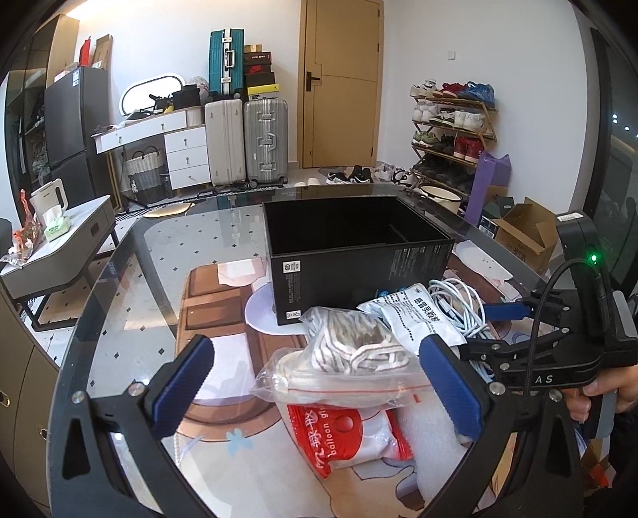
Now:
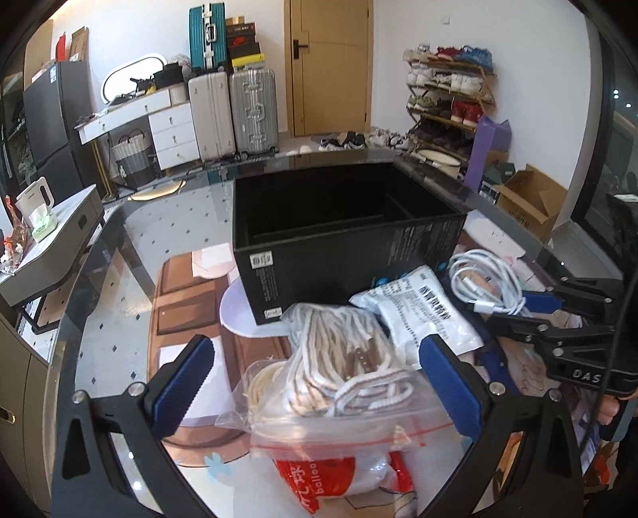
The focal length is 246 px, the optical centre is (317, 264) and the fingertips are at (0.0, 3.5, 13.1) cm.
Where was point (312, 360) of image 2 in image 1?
[332, 336]
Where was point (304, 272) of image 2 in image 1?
[323, 280]
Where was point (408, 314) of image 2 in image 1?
[405, 316]
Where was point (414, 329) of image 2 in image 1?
[410, 327]
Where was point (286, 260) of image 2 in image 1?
[309, 269]
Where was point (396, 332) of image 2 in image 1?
[395, 329]
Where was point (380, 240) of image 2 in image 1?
[383, 257]
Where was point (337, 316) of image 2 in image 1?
[347, 317]
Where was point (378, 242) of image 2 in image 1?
[381, 258]
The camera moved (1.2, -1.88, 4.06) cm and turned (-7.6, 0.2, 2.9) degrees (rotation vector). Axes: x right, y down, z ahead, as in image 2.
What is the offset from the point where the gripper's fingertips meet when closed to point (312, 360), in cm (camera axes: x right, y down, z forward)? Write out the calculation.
In image 1: (332, 336)
Lens distortion: small
With the camera's turn undone = (332, 336) rotated by (7.6, -0.2, -2.9) degrees = (333, 301)
Parallax in y = 301 - 360 = -59 px
Pixels from centre = 301 - 264 = 37 px
Depth = (focal length * move down - pixels from centre * move ahead) / parallax = (246 * (-1.88) - 37 * 4.06) / (-59) = (-462.48 - 150.22) / (-59) = -612.7 / (-59) = 10.4 cm
Right of the camera ≈ -0.2 cm
Down from the camera ≈ 4.3 cm
Offset = (right, down, depth) - fingertips = (-0.2, 4.3, 10.4) - (0.0, 3.5, 13.1) = (-0.2, 0.8, -2.7) cm
Is that point where the fingertips would close? maybe
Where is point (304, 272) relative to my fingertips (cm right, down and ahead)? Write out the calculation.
In image 1: (323, 280)
Lens distortion: small
With the camera's turn undone = (323, 280) rotated by (7.6, -0.2, -2.9) degrees = (322, 247)
Parallax in y = 247 - 272 = -25 px
Pixels from centre = 247 - 264 = -17 px
Depth = (focal length * move down - pixels from centre * move ahead) / parallax = (246 * (-1.88) - (-17) * 4.06) / (-25) = (-462.48 - (-69.02)) / (-25) = -393.46 / (-25) = 15.7 cm
Right of the camera = (x - centre x) * depth / focal length = (304 - 317) * 15.7 / 246 = -0.8 cm
Down from the camera = (y - centre y) * depth / focal length = (272 - 264) * 15.7 / 246 = 0.5 cm
Offset = (right, down, depth) - fingertips = (-0.8, 0.5, 15.7) - (0.0, 3.5, 13.1) = (-0.8, -3.0, 2.6) cm
Is that point where the fingertips would close? no
